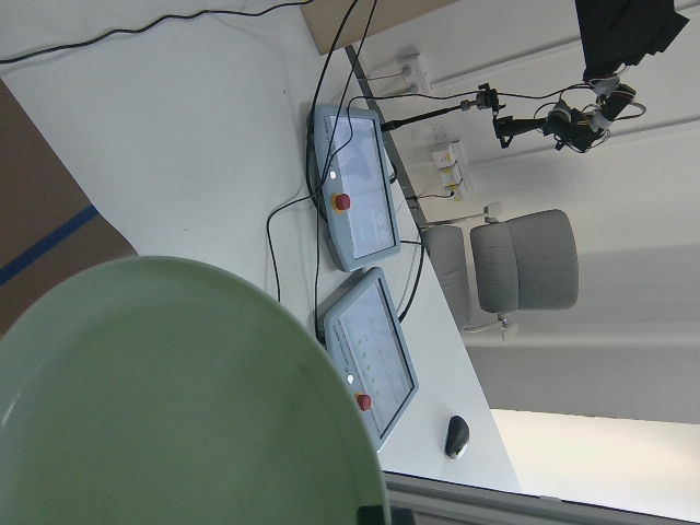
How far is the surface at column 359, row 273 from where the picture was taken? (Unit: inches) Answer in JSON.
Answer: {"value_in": 39.0}
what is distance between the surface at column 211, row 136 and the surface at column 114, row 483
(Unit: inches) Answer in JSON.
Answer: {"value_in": 22.8}
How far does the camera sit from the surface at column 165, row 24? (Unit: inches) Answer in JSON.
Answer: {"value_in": 25.9}
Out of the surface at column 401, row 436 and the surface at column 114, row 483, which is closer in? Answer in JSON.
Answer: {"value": "surface at column 114, row 483"}
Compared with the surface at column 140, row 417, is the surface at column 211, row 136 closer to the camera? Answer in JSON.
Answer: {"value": false}
